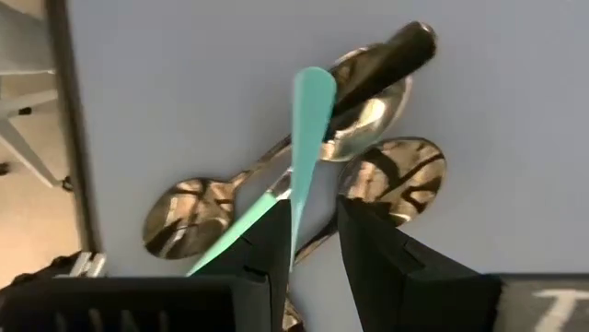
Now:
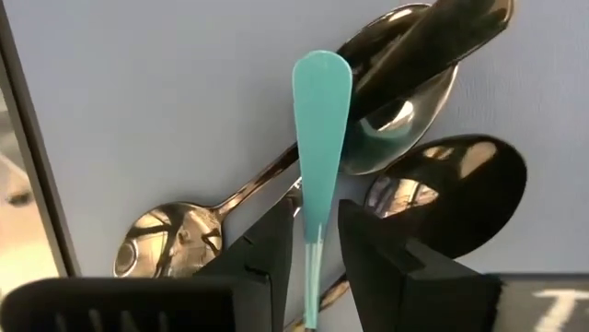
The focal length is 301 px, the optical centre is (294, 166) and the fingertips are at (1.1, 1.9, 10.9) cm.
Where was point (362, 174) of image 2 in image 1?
[337, 161]
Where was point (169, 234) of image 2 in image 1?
[197, 199]
